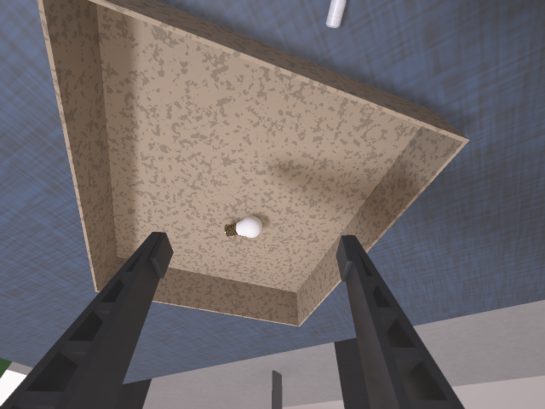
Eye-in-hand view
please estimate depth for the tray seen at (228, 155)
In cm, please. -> 20.5
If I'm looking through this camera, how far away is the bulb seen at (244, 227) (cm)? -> 23.3
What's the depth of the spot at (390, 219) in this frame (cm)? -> 19.3
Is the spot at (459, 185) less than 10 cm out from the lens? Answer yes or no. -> No.
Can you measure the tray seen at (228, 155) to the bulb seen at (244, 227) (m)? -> 0.067
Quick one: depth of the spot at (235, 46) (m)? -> 0.126
